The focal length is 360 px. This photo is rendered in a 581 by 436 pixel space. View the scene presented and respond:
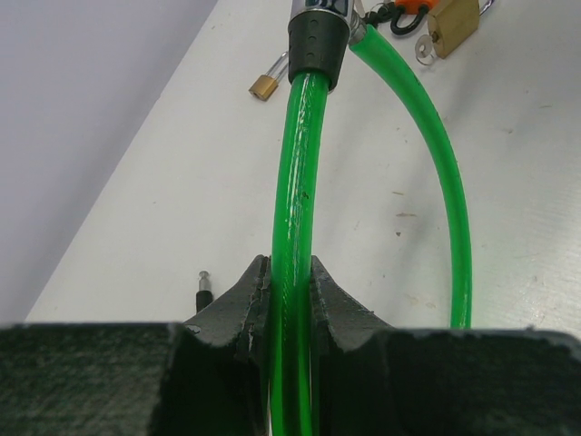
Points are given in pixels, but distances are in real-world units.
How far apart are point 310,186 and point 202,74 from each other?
0.493 m

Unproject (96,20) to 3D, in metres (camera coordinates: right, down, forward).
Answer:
(-0.284, -0.294, 0.515)

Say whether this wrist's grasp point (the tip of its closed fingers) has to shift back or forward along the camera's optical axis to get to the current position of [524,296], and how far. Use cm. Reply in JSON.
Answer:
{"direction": "forward", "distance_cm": 7.1}

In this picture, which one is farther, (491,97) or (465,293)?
(491,97)

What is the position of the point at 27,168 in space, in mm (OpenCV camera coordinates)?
(-375, -76, 501)

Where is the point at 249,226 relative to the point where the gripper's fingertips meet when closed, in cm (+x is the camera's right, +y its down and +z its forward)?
(-4.3, -1.3, 21.4)

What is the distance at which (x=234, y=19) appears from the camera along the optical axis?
55.4cm

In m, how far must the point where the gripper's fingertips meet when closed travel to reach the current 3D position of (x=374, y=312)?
0.140

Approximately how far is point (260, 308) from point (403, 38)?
0.359 meters

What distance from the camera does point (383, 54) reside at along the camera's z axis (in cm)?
14.8

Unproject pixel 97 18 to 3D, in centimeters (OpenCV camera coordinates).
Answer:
(-28.3, -29.7, 51.5)

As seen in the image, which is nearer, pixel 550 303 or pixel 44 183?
pixel 550 303

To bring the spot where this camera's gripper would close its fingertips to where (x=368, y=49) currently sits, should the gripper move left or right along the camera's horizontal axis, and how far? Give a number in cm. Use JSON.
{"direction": "right", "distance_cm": 3.1}

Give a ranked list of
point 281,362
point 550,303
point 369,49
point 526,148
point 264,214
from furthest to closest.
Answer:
point 264,214
point 526,148
point 550,303
point 369,49
point 281,362

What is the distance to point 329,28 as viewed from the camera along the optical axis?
0.378 ft

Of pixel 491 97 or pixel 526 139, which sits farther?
pixel 491 97

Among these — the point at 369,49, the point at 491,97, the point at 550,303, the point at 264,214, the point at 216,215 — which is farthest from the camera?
the point at 216,215

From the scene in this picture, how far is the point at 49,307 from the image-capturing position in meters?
0.500

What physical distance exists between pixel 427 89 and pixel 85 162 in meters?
0.503

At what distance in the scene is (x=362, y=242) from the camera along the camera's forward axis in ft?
0.958

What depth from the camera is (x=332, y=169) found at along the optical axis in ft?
1.108

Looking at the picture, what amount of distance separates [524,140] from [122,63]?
56.0cm

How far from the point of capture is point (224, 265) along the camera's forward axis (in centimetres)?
36.0

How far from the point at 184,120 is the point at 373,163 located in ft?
1.019

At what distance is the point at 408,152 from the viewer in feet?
0.995

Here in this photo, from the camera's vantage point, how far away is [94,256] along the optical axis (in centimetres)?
49.1

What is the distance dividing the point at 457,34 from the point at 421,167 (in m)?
0.125
